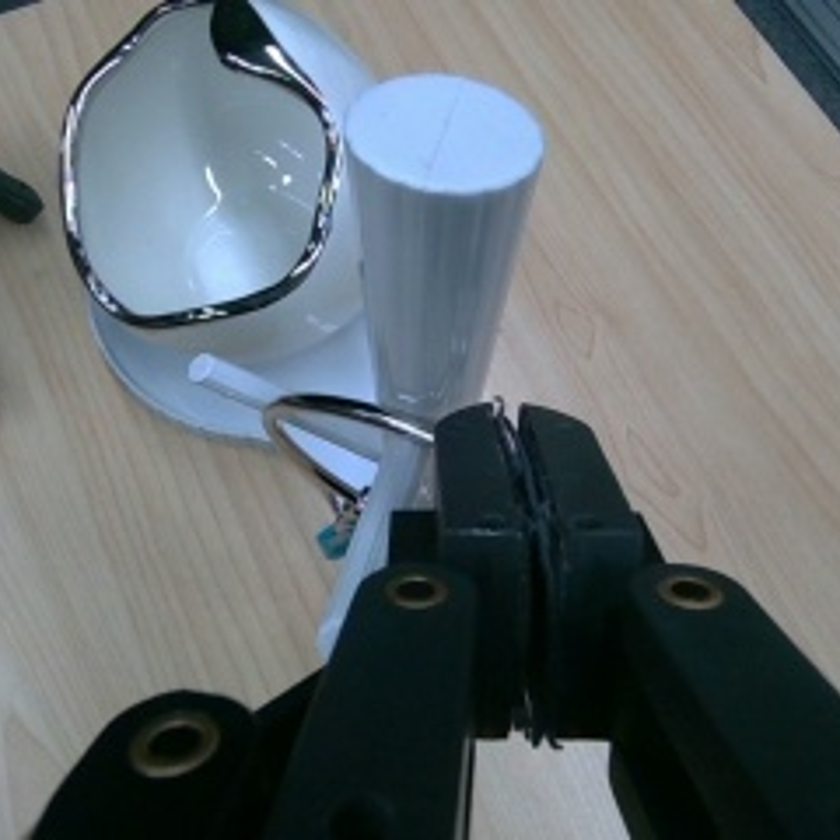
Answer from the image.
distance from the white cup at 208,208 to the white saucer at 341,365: 9.1 centimetres.
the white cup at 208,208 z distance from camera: 33.5 centimetres.
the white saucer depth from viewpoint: 33.5 centimetres.
